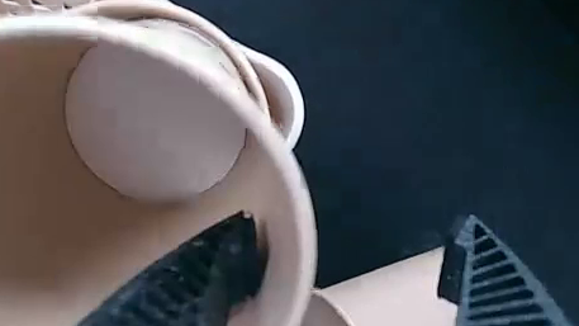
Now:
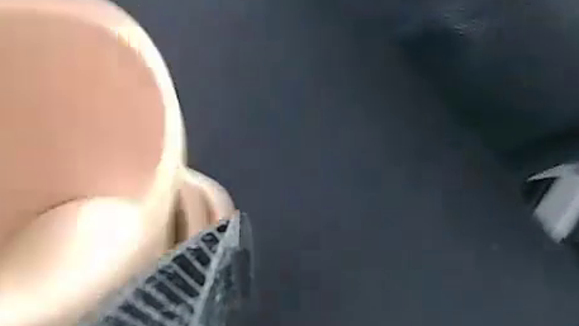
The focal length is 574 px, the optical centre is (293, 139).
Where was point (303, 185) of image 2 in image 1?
[366, 75]
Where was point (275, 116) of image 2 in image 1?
[336, 0]
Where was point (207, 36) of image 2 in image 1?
out of view
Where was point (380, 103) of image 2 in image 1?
out of view
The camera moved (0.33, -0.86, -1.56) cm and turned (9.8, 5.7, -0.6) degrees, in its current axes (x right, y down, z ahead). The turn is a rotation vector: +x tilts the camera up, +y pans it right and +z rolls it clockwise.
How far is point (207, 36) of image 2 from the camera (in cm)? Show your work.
Match in image 1: out of view, so can't triangulate
Depth by eye ≈ 38.6 cm
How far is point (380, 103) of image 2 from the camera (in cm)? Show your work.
Match in image 1: out of view, so can't triangulate
Depth by eye ≈ 41.2 cm
